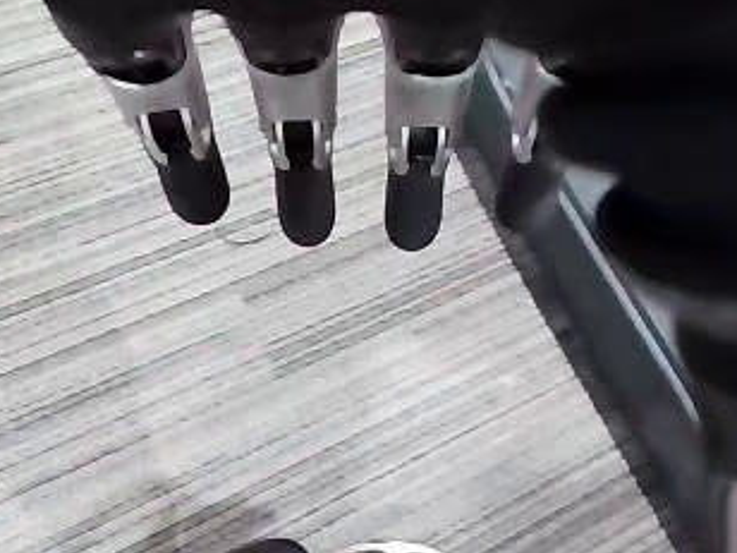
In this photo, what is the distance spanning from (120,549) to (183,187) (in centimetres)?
46.4

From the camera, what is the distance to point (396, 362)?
2.089 ft

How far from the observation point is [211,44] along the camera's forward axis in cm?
73.7

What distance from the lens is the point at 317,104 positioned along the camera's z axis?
0.152 meters

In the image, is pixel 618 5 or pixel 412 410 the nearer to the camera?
pixel 618 5

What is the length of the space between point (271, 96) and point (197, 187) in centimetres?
3.0

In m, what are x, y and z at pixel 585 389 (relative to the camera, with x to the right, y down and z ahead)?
(0.199, 0.103, 0.653)

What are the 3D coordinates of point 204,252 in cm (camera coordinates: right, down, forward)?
(-14.3, -1.9, 65.1)

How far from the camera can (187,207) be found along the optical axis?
17.2 cm

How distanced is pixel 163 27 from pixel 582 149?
0.194 ft

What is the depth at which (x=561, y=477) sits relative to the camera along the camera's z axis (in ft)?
2.014

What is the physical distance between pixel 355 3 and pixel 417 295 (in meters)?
0.585

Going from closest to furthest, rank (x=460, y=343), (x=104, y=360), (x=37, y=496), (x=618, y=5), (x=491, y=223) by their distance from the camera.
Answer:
(x=618, y=5) → (x=37, y=496) → (x=104, y=360) → (x=460, y=343) → (x=491, y=223)

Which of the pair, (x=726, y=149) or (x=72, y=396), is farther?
(x=72, y=396)

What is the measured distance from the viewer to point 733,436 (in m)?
0.085

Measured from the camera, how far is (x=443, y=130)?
15.9cm

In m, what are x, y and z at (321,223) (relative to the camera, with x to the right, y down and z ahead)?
(-0.012, -0.013, 0.190)

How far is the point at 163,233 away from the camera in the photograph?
2.139 ft

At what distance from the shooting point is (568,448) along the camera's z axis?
0.626 m

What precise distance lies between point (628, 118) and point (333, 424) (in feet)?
1.826

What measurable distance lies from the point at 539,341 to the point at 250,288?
267 millimetres

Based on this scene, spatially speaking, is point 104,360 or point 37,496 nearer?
point 37,496

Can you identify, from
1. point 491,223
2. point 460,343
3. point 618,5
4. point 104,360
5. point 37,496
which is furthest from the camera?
point 491,223
